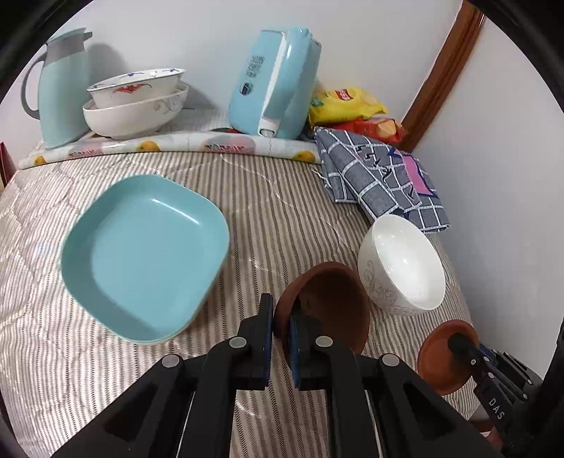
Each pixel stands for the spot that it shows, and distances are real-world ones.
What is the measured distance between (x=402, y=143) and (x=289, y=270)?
58.6cm

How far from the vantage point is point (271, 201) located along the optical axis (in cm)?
27.3

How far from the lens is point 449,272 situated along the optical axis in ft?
1.036

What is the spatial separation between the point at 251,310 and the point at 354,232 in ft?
0.586

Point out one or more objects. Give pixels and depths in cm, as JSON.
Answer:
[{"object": "square blue plate", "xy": [145, 257], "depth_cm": 17.1}]

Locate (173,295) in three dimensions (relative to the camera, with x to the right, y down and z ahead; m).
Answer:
(-0.089, 0.043, 0.166)

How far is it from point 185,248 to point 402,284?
24.9 cm

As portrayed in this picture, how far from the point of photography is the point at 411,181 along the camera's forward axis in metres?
0.338

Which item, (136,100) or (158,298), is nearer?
(158,298)

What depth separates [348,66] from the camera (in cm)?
35.8

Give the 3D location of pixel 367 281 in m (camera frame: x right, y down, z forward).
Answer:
(0.089, 0.036, 0.202)

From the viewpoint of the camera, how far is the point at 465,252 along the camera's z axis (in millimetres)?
386

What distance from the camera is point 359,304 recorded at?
0.132m

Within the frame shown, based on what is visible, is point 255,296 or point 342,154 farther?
point 342,154

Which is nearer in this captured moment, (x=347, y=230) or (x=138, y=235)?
(x=138, y=235)

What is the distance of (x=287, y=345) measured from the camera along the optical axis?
0.098 m

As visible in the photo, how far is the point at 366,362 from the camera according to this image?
0.226 ft

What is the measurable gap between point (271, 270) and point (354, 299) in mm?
102
